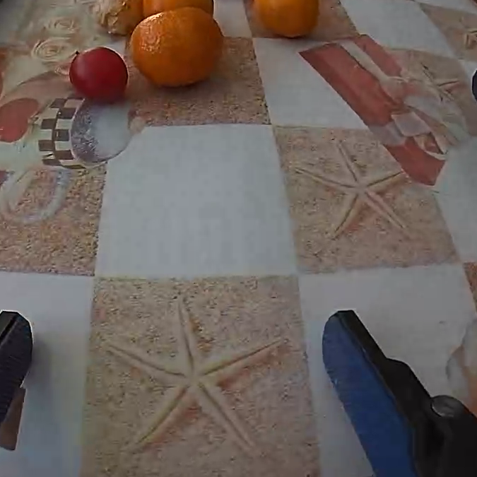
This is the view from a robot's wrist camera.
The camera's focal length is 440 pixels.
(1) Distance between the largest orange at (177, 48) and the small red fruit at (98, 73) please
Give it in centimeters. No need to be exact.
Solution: around 3 cm
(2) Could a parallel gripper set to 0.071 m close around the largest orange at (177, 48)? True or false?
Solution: true
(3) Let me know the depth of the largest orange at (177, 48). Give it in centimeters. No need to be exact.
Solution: around 16 cm
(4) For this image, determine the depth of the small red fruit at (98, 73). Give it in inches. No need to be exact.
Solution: around 6 in
